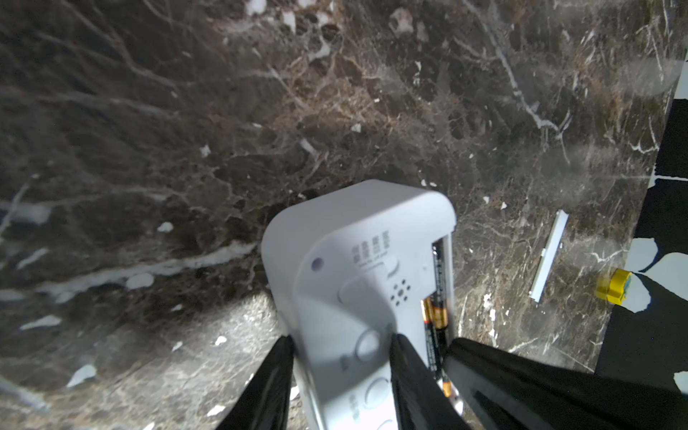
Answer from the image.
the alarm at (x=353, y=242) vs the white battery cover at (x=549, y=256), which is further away The white battery cover is further away.
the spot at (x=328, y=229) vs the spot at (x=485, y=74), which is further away The spot at (x=485, y=74) is further away.
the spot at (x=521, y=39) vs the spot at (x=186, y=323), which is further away The spot at (x=521, y=39) is further away.
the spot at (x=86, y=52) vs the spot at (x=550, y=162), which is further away The spot at (x=550, y=162) is further away.
